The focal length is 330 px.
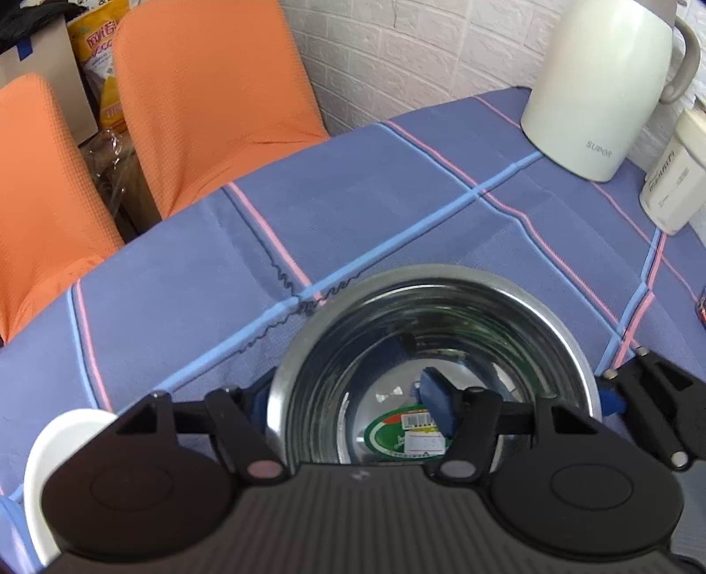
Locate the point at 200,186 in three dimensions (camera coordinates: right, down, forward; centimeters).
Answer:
(-32.3, -20.6, 56.3)

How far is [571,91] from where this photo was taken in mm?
220

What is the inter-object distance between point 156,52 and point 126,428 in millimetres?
625

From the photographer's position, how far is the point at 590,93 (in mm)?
207

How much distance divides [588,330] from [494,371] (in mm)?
98

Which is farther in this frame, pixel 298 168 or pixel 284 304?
pixel 298 168

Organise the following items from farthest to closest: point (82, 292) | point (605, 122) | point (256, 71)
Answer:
point (256, 71) > point (605, 122) > point (82, 292)

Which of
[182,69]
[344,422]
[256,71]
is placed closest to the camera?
[344,422]

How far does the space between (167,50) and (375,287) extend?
23.91 inches

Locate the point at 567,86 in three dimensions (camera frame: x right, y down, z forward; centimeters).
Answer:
(19.2, -19.5, 22.1)

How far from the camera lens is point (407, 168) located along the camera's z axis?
249 millimetres

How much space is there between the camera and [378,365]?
0.490ft

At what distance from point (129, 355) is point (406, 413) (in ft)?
0.527

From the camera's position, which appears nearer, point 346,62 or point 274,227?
point 274,227

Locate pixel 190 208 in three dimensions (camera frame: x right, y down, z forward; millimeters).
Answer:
(-130, -63, 215)

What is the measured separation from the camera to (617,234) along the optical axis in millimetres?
237

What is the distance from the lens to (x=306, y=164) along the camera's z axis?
24.3 centimetres

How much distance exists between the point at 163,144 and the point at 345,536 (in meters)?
0.642

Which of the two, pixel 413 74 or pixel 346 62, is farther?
pixel 346 62

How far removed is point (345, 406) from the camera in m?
0.141

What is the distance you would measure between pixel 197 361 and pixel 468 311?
0.141 metres

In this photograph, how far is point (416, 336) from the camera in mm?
150

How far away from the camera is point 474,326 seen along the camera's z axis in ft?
0.470
